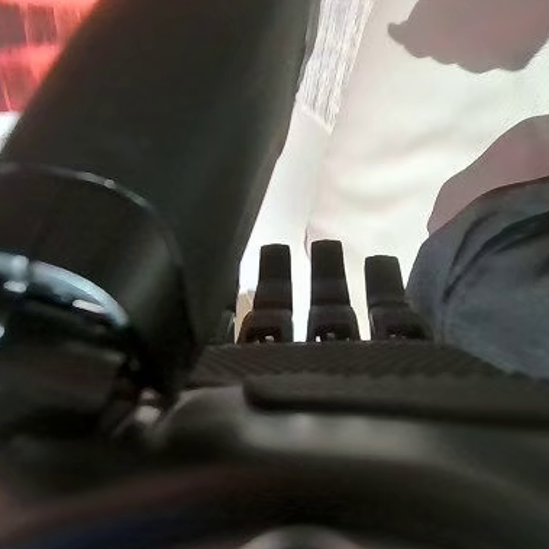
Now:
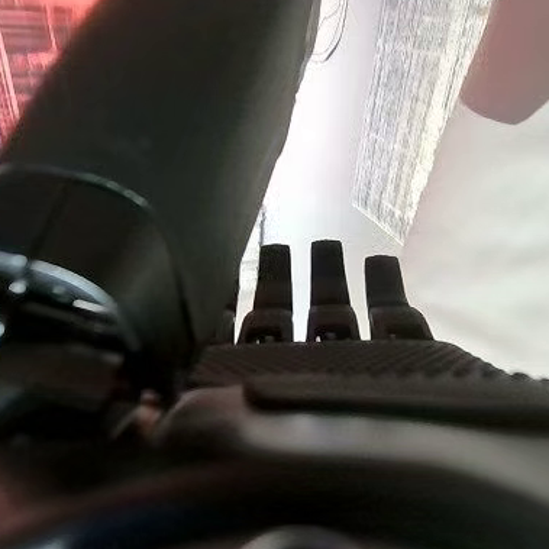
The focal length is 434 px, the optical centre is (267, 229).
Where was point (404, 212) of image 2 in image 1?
[348, 116]
